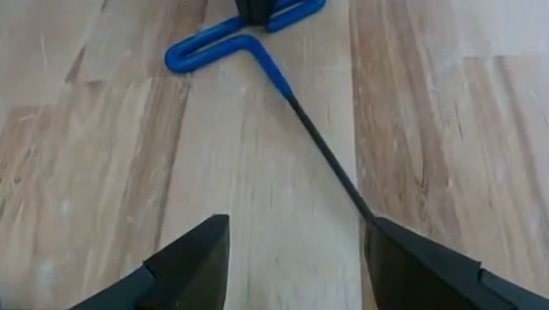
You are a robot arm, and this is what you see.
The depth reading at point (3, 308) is 14 cm.
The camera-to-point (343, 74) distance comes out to 17 cm.
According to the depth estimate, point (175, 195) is 15 cm from the camera.
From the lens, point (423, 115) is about 16 cm away.
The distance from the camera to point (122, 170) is 16 cm.
